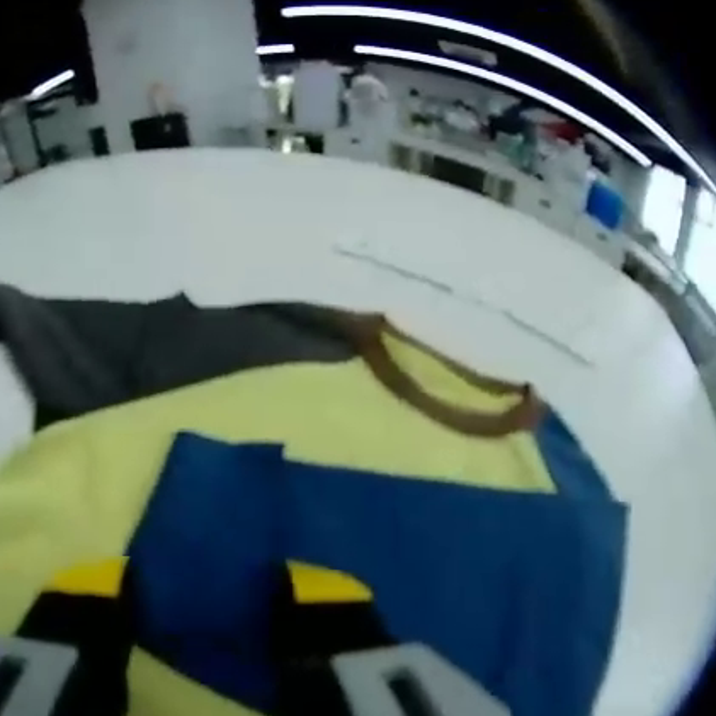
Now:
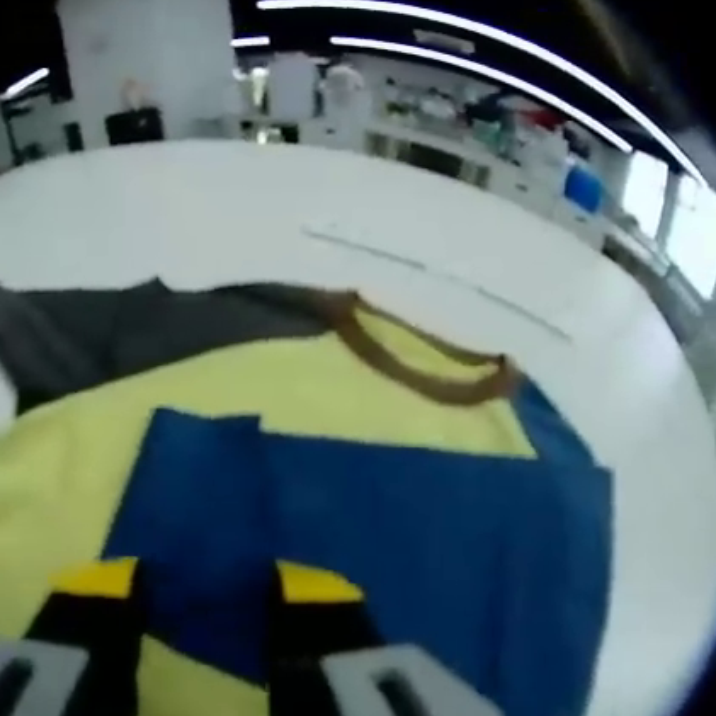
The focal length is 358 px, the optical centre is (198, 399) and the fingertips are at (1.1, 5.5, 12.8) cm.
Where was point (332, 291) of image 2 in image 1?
[360, 313]
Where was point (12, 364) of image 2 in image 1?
[32, 375]
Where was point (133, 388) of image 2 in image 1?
[156, 408]
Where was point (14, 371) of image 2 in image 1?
[33, 383]
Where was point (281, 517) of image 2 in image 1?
[300, 546]
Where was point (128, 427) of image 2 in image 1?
[149, 449]
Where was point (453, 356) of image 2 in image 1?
[477, 385]
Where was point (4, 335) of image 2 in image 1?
[24, 344]
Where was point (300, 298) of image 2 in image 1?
[327, 319]
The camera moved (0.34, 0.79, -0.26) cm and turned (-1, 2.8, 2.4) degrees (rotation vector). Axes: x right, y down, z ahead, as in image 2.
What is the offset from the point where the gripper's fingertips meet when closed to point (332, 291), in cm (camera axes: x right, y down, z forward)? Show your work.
Match in image 1: (360, 313)
Lens distortion: noticeable, but triangulation still works here
With the camera's turn undone = (360, 313) rotated by (1, -2.8, -2.4) degrees = (336, 302)
Parallax in y = 302 - 291 = 11 px
Pixels from centre = 302 - 399 = -97 px
Depth = (focal length · move down - pixels from centre · move ahead) / parallax = (358 · 0.79 - (-97) · (-0.26)) / 11 = (282.82 - 25.22) / 11 = 257.6 / 11 = 23.4 cm
Right of the camera ≈ 9.6 cm
Down from the camera ≈ -7.7 cm
Offset = (right, down, depth) - fingertips = (9.6, -7.7, 23.4) - (1.1, 5.5, 12.8) = (8.5, -13.2, 10.6) cm
Is that point where the fingertips would close? no
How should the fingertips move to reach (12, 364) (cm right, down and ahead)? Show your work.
Match in image 1: (32, 375)
Lens distortion: too large to triangulate
Depth by eye ≈ 20.3 cm
Right of the camera ≈ -11.7 cm
Down from the camera ≈ -2.2 cm
Offset = (right, down, depth) - fingertips = (-11.7, -2.2, 20.3) - (1.1, 5.5, 12.8) = (-12.8, -7.7, 7.5) cm
Is that point where the fingertips would close? no
